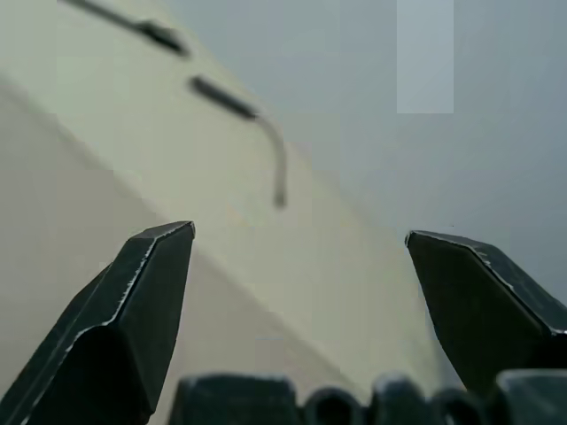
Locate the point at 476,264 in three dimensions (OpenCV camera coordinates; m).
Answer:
(0.040, 0.011, 0.070)

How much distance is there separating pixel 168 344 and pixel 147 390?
0.50 inches

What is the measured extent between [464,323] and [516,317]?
0.56 inches

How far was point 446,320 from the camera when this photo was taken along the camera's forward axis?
81 mm

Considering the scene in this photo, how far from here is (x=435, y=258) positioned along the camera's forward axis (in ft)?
0.284

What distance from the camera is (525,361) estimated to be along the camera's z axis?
0.196 feet

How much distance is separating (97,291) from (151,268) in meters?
0.010

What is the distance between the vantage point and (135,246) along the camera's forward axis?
0.073 m

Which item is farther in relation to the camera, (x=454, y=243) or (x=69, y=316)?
(x=454, y=243)

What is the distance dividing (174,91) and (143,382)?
0.460m

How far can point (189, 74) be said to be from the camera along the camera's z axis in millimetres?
529

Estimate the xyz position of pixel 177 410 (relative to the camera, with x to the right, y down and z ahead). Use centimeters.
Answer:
(-1.3, 2.6, 4.5)

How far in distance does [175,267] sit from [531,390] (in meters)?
0.072

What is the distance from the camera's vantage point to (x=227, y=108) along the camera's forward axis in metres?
0.547

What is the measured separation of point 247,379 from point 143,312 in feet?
0.085

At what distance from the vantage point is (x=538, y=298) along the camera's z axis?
0.200 ft

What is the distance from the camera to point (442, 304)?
0.083 meters

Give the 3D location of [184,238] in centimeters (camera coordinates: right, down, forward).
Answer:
(-2.6, 0.8, 9.4)

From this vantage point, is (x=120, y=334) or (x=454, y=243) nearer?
(x=120, y=334)

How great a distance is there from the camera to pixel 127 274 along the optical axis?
65 mm
